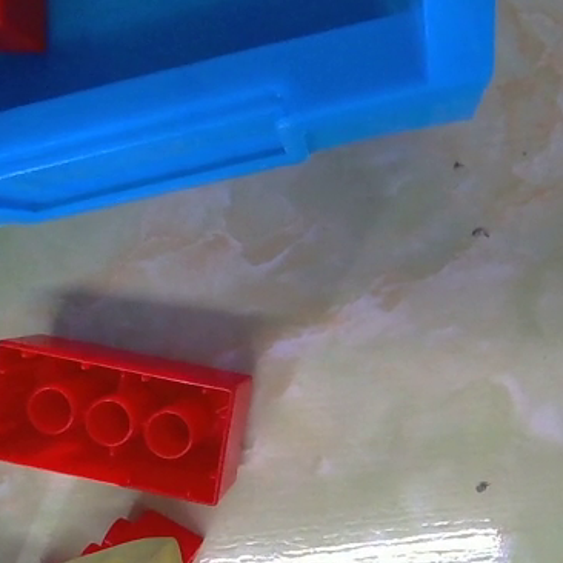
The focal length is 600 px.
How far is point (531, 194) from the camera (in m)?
0.163
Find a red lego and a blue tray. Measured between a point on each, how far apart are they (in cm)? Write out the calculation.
Red lego: pixel (91, 411), depth: about 15.5 cm
Blue tray: pixel (191, 71), depth: about 11.1 cm
Gap across the image: about 8.0 cm
Depth gap = 15.5 - 11.1 = 4.4 cm
Total distance = sqrt(gap across the image^2 + depth gap^2) = sqrt(8.0^2 + 4.4^2) = 9.1 cm
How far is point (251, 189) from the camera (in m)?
0.168
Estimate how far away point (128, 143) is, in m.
0.115
